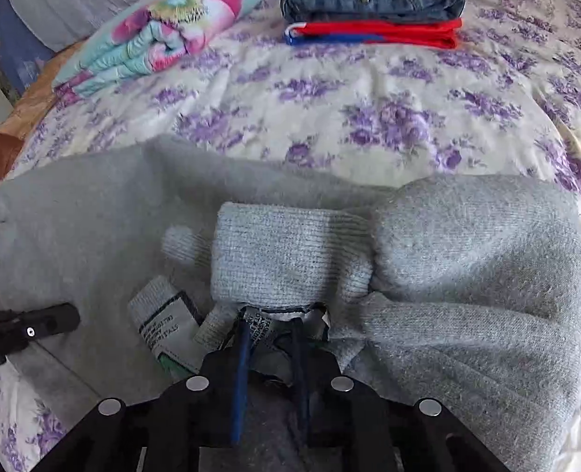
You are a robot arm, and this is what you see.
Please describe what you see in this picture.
A black gripper is over a crumpled grey garment on a bed with a purple-flowered sheet, with folded clothes and a colourful bundle of fabric behind it.

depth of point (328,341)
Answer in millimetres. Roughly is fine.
around 105 mm

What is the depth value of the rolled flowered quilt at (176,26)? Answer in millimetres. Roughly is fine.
around 301 mm

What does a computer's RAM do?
RAM temporarily holds the data and programs a computer is actively using.

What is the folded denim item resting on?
A folded red item

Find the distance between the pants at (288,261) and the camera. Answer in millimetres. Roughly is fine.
around 107 mm

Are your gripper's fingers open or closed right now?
The fingers look partly open, with a gap between them.

